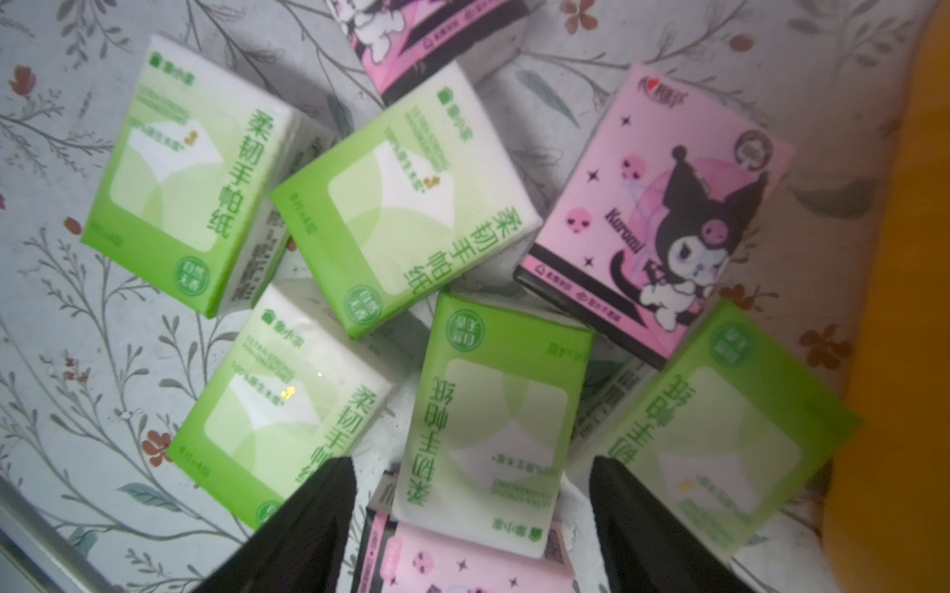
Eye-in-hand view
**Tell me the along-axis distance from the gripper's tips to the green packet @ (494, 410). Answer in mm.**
approx. 16 mm

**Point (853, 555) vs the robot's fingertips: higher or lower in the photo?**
lower

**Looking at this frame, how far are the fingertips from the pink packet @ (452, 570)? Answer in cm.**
approx. 4.1 cm

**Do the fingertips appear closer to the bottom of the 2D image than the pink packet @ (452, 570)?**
no

